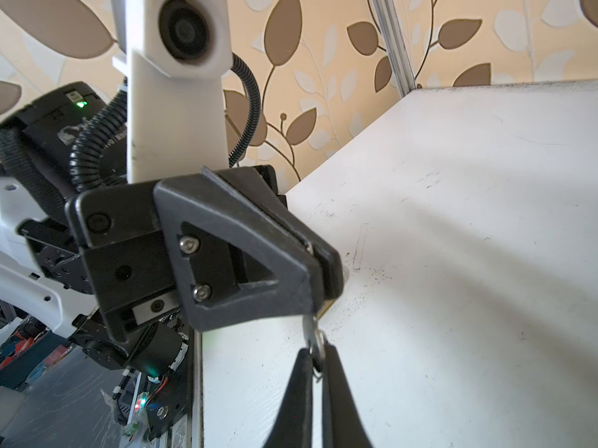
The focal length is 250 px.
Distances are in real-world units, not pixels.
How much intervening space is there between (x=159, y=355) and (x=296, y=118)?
0.555m

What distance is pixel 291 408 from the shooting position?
0.216ft

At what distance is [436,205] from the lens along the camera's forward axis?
0.346m

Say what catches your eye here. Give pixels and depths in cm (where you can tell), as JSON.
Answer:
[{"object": "key ring", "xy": [320, 349]}, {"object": "dropped key", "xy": [310, 329], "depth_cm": 9.2}]

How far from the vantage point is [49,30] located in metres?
0.466

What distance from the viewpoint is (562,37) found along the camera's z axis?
36.4 centimetres

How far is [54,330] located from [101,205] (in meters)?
0.313

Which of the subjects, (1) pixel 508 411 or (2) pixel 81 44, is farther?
(2) pixel 81 44

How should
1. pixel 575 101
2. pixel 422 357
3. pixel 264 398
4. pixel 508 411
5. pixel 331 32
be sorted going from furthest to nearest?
pixel 331 32, pixel 575 101, pixel 264 398, pixel 422 357, pixel 508 411

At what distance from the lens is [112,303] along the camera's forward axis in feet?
0.373

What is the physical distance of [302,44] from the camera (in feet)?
1.958

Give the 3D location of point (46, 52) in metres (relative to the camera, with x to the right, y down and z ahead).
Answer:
(-0.447, -0.287, 0.475)

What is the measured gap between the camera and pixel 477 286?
0.807ft

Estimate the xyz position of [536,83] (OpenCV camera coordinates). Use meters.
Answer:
(0.426, -0.236, 0.413)

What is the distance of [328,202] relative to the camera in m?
0.503

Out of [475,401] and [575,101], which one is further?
[575,101]

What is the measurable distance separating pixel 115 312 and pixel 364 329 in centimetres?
24.1

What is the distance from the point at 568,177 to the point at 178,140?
0.394 metres
